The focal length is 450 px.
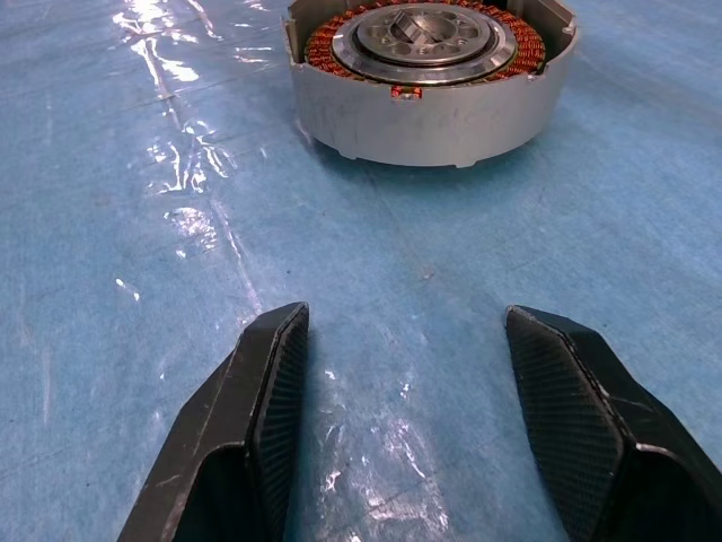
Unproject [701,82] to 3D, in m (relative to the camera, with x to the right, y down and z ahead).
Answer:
(0.132, -0.073, 0.169)

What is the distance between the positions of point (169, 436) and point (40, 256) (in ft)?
0.314

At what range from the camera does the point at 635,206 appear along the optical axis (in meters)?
0.131

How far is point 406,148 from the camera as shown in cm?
12.5

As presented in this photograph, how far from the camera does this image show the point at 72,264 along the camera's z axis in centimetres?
12.7

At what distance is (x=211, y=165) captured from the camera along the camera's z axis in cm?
15.3

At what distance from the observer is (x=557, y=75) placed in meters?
0.125

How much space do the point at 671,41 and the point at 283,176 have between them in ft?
0.588

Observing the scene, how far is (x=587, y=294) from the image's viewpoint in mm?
112

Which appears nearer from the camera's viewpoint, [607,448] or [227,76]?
[607,448]

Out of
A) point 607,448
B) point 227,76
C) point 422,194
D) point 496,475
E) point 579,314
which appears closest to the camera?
point 607,448

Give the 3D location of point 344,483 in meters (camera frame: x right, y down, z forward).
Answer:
(-0.002, 0.040, 0.086)

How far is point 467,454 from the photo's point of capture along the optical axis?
8.8 cm

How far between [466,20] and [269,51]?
10.0 centimetres

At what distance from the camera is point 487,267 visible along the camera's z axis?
0.118m

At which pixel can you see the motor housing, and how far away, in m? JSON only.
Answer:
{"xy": [434, 79], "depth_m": 0.124}

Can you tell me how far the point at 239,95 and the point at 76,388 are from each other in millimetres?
127

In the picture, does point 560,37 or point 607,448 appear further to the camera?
point 560,37
